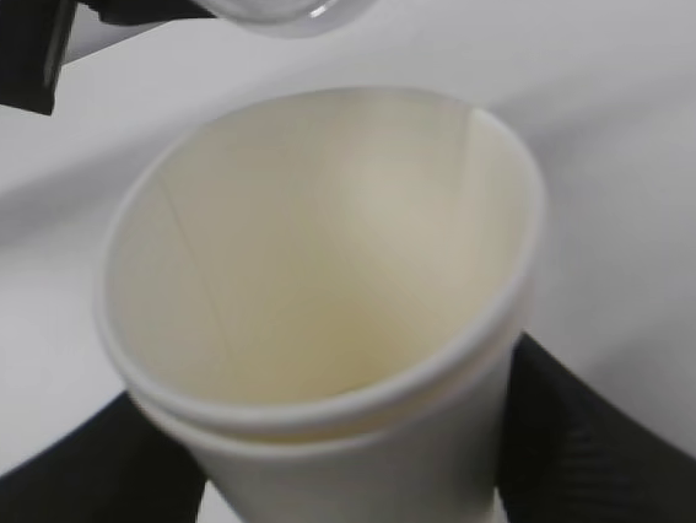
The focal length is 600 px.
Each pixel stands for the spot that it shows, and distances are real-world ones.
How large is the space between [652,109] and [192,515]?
0.947 ft

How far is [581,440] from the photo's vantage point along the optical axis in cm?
7.9

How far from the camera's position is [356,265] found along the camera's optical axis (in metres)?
0.139

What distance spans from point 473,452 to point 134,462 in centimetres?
4.8

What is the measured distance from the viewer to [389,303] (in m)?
0.145

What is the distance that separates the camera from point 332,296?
0.476 feet

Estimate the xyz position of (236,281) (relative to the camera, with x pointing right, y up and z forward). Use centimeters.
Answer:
(-2.3, -0.4, 12.7)

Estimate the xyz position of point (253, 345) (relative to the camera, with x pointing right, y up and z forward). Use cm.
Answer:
(-2.1, -1.9, 13.7)

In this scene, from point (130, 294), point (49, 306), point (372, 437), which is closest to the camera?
point (372, 437)

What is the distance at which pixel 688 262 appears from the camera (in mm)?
230

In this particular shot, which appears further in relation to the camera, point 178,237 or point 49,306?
point 49,306

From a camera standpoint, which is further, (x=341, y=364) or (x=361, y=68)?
(x=361, y=68)

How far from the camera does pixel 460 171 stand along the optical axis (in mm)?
109

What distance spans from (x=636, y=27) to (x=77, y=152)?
1.292 ft

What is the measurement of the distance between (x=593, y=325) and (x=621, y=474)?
162 millimetres

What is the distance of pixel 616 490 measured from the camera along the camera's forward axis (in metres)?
0.068

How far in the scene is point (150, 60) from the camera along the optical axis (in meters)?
0.557

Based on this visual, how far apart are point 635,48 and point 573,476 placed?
1.084 feet

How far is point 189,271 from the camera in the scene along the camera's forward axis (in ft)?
0.377

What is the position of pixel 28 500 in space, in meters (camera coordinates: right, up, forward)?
(-0.035, -0.026, 0.068)

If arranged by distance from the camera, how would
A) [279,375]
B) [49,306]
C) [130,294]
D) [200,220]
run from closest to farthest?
[130,294], [200,220], [279,375], [49,306]

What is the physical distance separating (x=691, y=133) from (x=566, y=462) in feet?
0.827

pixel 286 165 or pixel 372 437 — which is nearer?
pixel 372 437
